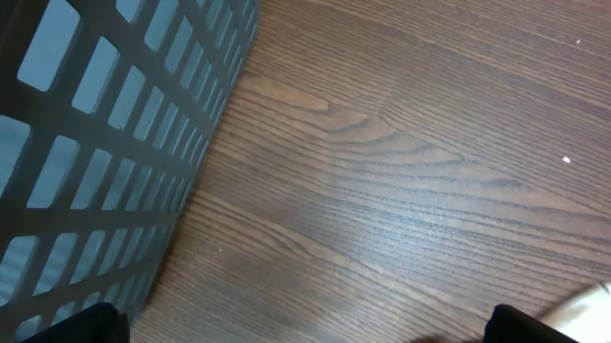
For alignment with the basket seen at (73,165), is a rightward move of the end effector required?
no
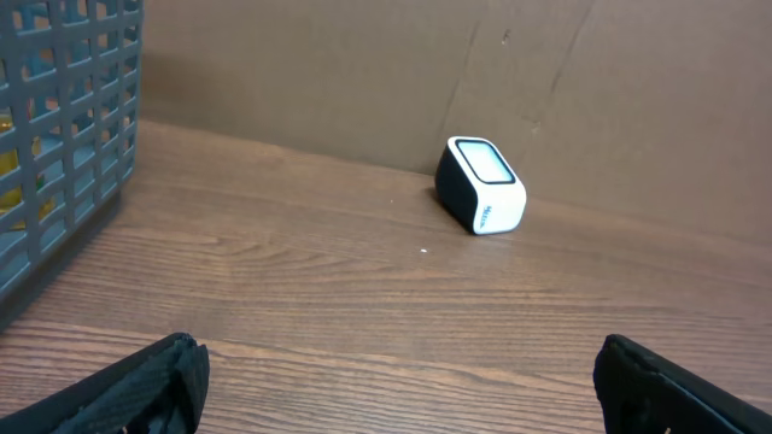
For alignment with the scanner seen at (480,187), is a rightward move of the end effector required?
yes
